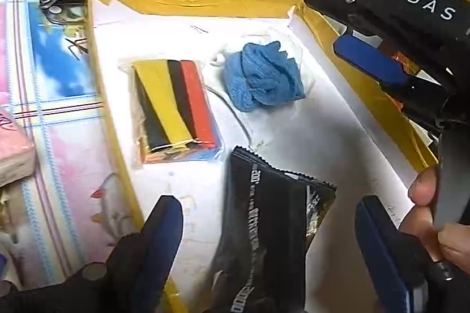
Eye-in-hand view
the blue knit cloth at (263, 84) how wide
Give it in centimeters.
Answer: Approximately 5.8 centimeters.
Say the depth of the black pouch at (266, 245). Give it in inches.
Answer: It's 6.4 inches away.
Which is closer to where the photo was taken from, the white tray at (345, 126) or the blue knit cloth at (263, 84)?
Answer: It looks like the blue knit cloth is nearer.
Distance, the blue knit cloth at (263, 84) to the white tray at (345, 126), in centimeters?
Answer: About 10.6 centimeters.
